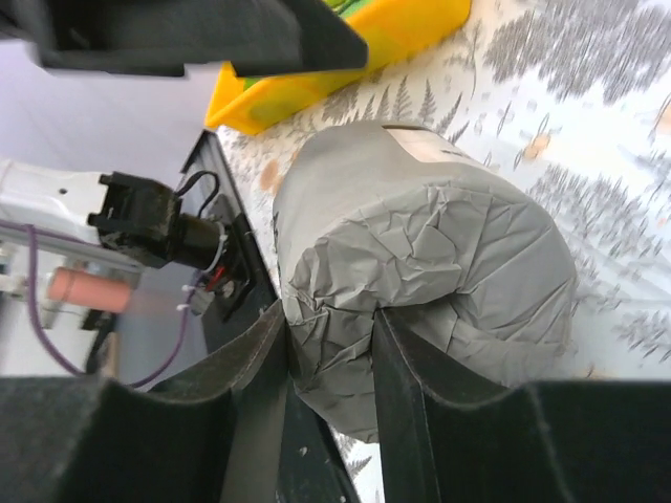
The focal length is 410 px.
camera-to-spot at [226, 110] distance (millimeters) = 486
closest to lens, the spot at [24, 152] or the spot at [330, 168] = spot at [330, 168]
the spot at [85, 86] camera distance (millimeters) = 619
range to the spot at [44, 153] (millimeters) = 654
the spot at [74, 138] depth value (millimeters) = 658
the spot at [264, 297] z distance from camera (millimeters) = 423
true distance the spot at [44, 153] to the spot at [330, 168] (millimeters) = 691
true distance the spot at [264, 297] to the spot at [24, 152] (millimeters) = 516
